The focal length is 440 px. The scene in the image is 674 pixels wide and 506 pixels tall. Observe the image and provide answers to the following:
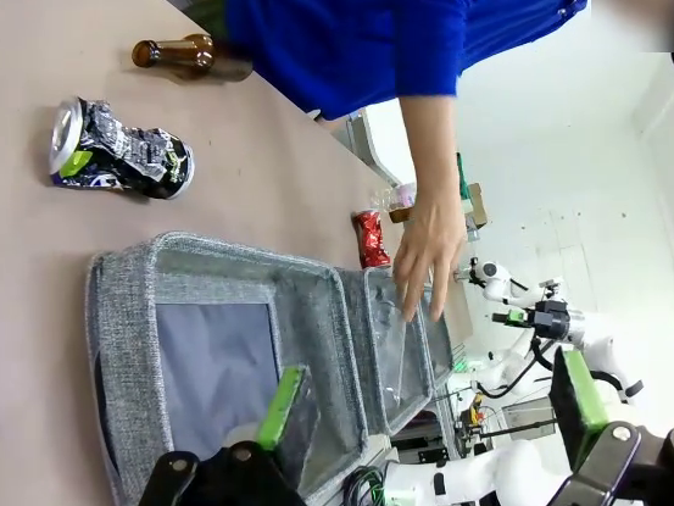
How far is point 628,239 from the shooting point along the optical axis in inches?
120.21

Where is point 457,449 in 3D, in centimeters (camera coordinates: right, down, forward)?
(58.9, 97.3, 198.2)

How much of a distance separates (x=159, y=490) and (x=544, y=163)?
3903mm

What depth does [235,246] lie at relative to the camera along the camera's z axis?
0.334 metres

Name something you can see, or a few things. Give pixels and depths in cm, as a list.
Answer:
- Bottle bin (126, 318): 24.6 cm
- black can (118, 153): 29.8 cm

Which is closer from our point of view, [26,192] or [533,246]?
[26,192]

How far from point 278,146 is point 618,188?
3.492 m

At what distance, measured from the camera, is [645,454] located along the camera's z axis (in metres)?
0.082

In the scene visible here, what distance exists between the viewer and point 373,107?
1328 millimetres

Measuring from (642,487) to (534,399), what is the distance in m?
2.853

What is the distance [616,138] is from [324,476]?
12.671 feet

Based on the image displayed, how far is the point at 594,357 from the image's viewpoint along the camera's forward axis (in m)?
0.906

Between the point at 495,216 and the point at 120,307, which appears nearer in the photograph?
the point at 120,307

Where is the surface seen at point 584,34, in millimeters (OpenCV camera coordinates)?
(1529, -1367, 2213)

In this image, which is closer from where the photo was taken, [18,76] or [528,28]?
[18,76]

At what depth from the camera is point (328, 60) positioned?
680 millimetres

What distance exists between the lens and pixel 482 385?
6.967 feet

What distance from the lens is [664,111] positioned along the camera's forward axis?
252.9cm
